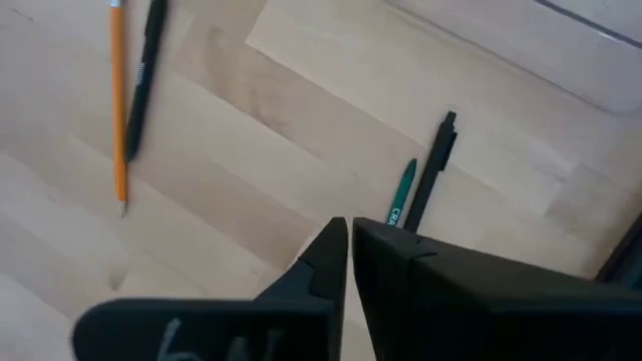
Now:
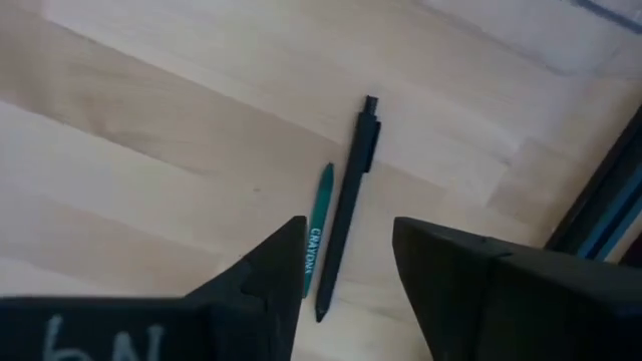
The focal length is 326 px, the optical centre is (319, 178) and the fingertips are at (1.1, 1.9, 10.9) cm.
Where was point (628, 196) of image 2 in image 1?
out of view
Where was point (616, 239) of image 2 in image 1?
out of view
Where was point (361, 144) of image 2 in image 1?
[439, 147]
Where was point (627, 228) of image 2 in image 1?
out of view
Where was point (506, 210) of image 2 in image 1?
[562, 224]
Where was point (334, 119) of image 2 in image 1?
[421, 127]
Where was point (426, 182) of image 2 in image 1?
[490, 186]
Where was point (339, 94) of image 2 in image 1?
[426, 110]
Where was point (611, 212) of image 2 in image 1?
out of view
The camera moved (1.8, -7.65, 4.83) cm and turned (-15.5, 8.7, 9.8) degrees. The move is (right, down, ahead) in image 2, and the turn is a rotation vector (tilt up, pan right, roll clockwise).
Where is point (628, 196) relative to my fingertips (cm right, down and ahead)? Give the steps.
In image 1: out of view, so can't triangulate
Depth by eye ~ 18.3 cm
Right of the camera ~ 17.6 cm
Down from the camera ~ 1.0 cm
Offset = (right, down, depth) - fingertips = (17.6, 1.0, 18.3) - (1.1, 1.9, 10.9) = (16.5, -0.9, 7.4) cm
Would the fingertips close on that exact spot? no
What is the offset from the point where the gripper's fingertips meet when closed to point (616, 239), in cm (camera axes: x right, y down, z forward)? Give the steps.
In image 1: out of view, so can't triangulate
Depth by eye ~ 19.0 cm
Right of the camera ~ 17.5 cm
Down from the camera ~ 3.6 cm
Offset = (right, down, depth) - fingertips = (17.5, 3.6, 19.0) - (1.1, 1.9, 10.9) = (16.4, 1.7, 8.1) cm
Would the fingertips close on that exact spot? no
